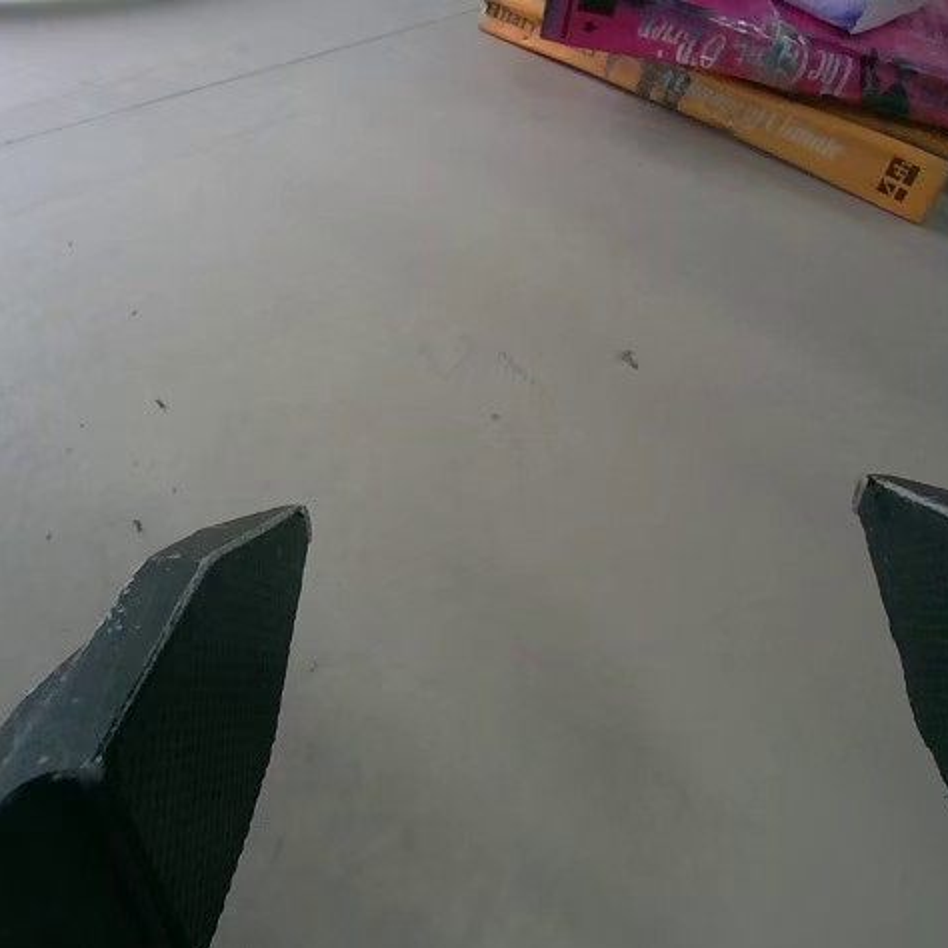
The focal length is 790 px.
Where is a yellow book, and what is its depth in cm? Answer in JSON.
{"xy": [895, 165], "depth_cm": 32.5}
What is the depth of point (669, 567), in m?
0.183
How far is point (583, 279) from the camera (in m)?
0.257
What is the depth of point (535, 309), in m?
0.241
